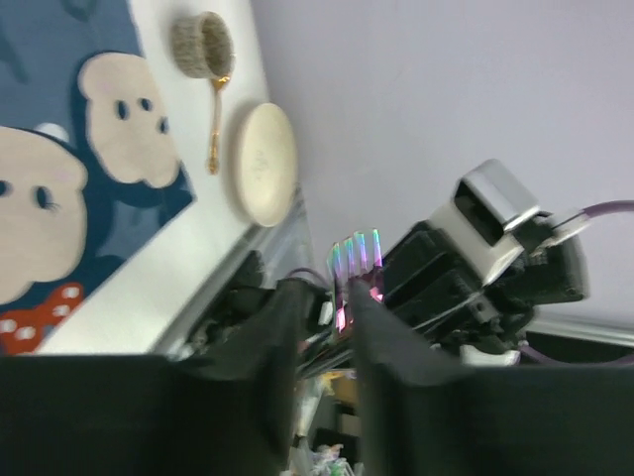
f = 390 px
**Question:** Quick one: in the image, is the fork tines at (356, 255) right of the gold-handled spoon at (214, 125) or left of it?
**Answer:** Right.

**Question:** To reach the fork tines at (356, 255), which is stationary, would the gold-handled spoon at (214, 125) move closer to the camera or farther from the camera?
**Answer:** Closer.

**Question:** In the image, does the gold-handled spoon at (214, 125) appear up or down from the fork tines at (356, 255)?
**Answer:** Up.

